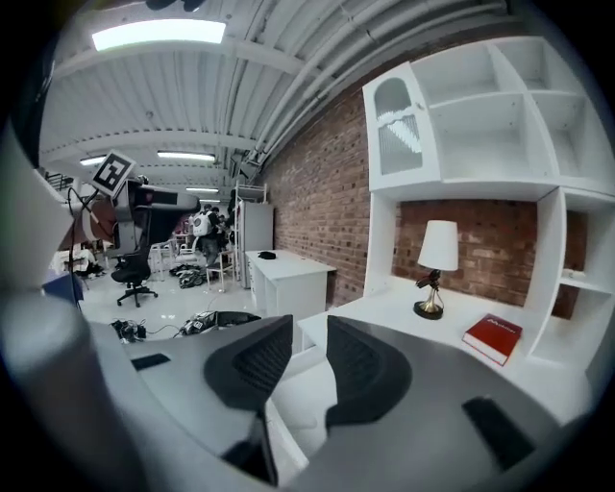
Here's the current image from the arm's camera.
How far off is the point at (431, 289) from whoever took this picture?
0.48 m
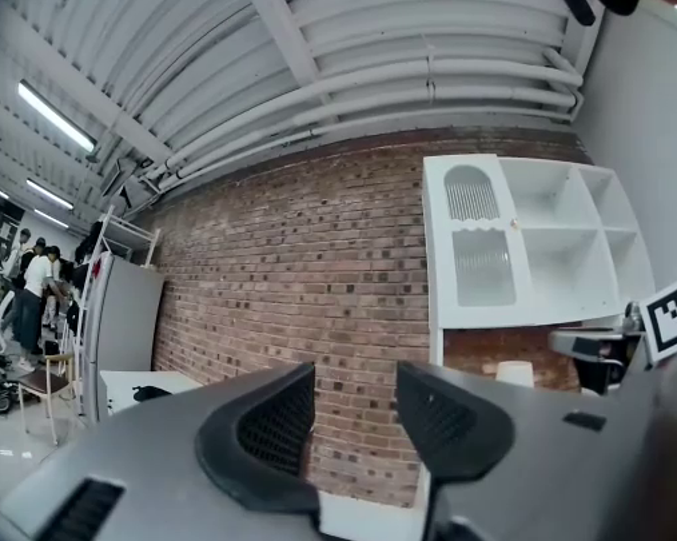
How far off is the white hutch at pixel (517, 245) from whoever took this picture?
0.50 m
